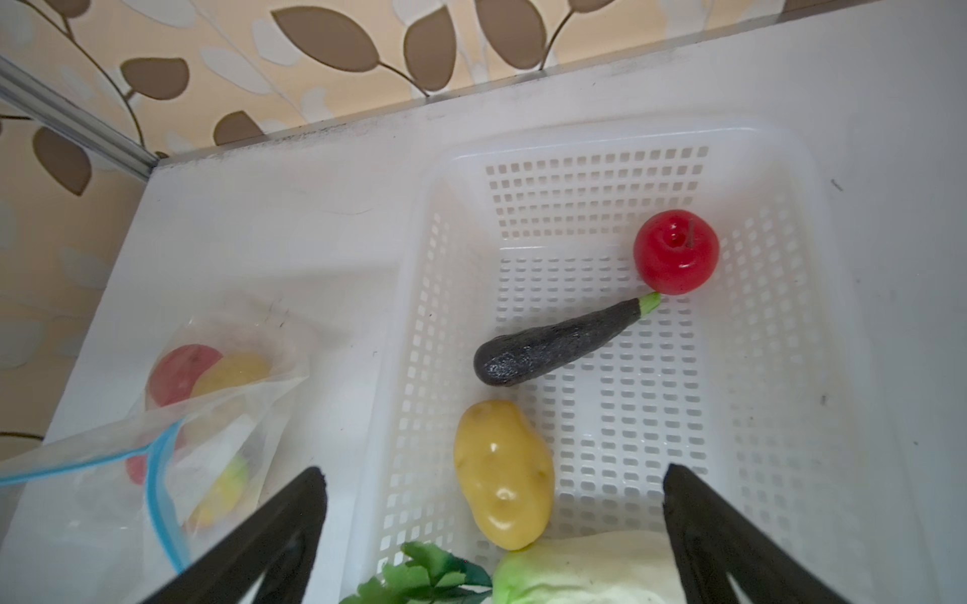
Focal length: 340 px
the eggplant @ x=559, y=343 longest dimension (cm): 13.7
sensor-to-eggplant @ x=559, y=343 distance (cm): 26.6
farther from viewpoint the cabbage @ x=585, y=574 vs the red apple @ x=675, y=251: red apple
